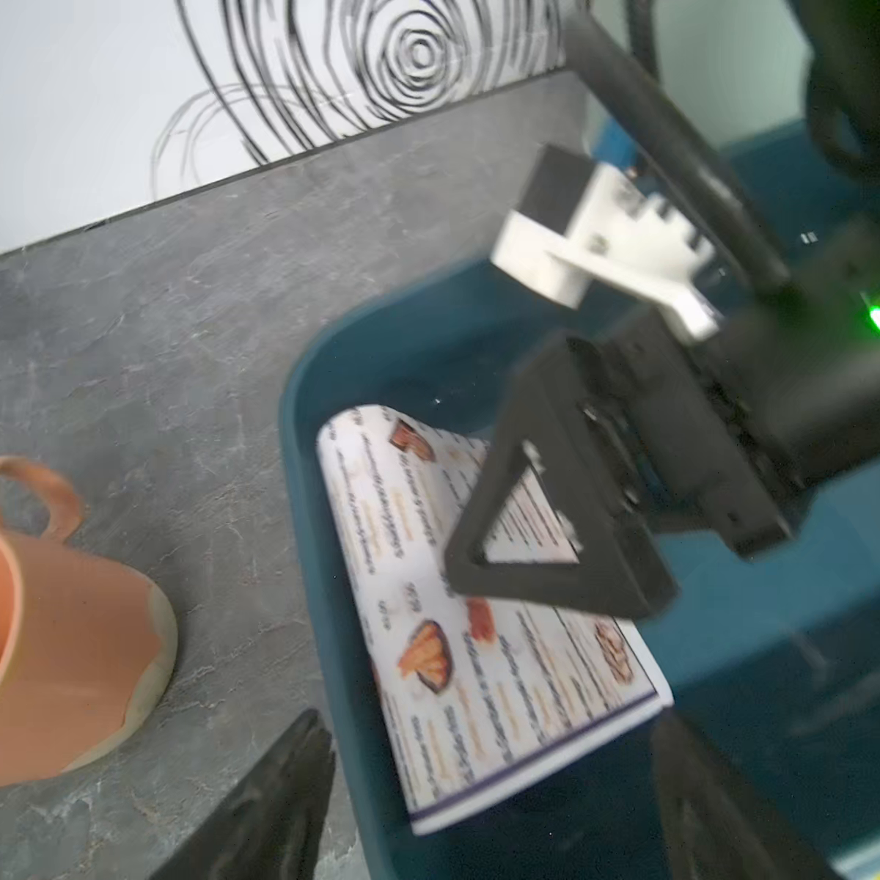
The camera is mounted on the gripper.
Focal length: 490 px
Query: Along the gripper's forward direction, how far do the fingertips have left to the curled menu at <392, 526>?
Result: Approx. 0.088 meters.
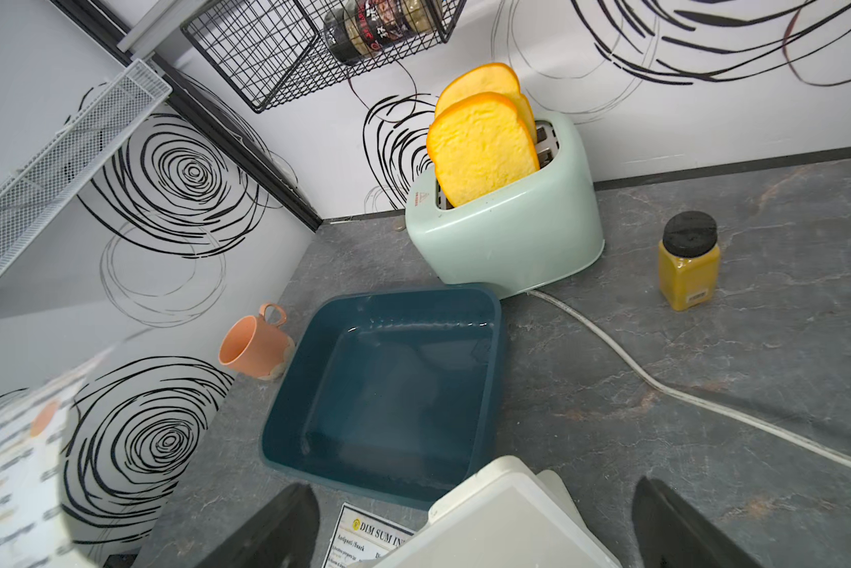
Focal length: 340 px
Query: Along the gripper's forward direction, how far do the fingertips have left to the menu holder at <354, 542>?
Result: Approx. 0.193 meters.
